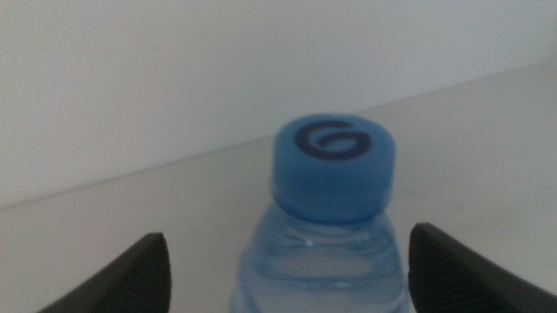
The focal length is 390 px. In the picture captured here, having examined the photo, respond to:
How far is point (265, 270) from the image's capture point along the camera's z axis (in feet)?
0.908

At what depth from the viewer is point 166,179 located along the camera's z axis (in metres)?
0.362

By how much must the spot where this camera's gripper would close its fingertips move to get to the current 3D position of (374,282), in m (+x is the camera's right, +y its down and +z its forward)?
(0.062, 0.055, 0.151)

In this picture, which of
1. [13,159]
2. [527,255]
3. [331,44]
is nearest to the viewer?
[527,255]

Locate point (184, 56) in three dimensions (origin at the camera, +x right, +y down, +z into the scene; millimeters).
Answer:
(-81, -86, 338)

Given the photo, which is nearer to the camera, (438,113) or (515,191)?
(515,191)

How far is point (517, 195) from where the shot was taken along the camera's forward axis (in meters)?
0.344

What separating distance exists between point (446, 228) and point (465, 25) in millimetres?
280

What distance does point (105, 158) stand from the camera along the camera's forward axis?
355mm

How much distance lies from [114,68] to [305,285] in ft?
0.734

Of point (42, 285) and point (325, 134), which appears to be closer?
point (42, 285)

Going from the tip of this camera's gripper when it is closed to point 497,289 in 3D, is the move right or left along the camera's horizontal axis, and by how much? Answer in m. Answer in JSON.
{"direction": "right", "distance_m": 0.040}

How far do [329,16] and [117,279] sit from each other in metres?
0.349

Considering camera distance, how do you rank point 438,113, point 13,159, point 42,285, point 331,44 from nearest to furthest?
point 42,285, point 13,159, point 331,44, point 438,113

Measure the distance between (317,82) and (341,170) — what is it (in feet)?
0.351

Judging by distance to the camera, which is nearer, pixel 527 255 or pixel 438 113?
pixel 527 255

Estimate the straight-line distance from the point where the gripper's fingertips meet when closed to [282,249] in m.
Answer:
0.179

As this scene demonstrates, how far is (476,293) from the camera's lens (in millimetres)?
83

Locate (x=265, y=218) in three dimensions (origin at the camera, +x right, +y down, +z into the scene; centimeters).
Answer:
(-1.1, 5.1, 32.1)

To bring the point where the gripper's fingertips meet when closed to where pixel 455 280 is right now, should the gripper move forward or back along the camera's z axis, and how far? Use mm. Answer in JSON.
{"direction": "back", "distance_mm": 28}

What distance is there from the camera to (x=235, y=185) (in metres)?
0.356

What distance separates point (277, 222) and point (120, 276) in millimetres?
234

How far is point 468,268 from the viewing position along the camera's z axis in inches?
3.49

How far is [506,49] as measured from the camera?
20.75 inches

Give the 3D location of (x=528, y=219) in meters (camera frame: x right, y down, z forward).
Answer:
(0.201, 0.051, 0.318)

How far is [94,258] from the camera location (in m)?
0.284

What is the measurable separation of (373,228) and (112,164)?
23.7cm
